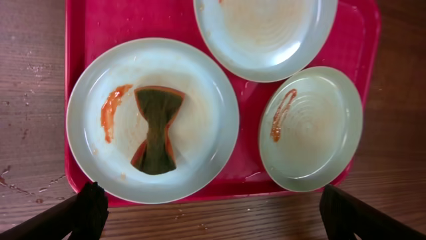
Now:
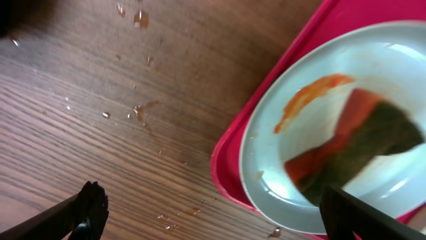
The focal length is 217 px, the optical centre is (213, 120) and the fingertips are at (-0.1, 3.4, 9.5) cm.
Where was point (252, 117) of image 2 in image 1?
[84, 139]
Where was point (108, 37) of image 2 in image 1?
out of view
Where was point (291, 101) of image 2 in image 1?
[101, 117]
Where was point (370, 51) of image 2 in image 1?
[127, 65]
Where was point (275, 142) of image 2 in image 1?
[114, 148]
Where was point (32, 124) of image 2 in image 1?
out of view
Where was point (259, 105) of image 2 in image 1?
[83, 130]
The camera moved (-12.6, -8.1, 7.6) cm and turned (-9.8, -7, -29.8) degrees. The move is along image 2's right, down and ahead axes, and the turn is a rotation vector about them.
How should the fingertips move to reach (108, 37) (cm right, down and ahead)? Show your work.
In image 1: out of view, so can't triangulate
Depth: about 14.5 cm
Right of the camera: about -7.1 cm
Down from the camera: about -5.7 cm
From the fingertips = (right, down, depth) - fingertips = (-7.1, -5.7, 14.5) - (-0.1, 3.4, 9.5) = (-7.0, -9.1, 5.0) cm
Is that point where the fingertips would close? no
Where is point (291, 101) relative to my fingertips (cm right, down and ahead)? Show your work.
In image 1: (101, 117)
Lens distortion: small
With the camera's turn undone = (101, 117) rotated by (9.8, 7, 29.8) degrees = (153, 34)
Disparity in x = 153 - 291 = -138 px
Pixels from centre = 153 - 213 = -60 px
Depth = (focal length * move right - pixels from centre * move ahead) / disparity = (217 * (-12.6) - (-60) * 7.6) / (-138) = (-2734.2 - (-456)) / (-138) = -2278.2 / (-138) = 16.5 cm
Right of the camera = (x - centre x) * depth / focal length = (291 - 213) * 16.5 / 217 = 5.9 cm
Down from the camera = (y - centre y) * depth / focal length = (101 - 120) * 16.5 / 217 = -1.4 cm
From the fingertips = (right, down, depth) - fingertips = (5.9, -1.4, 16.5) - (-0.1, 3.4, 9.5) = (6.0, -4.8, 7.0) cm
Is that point where the fingertips would close? no
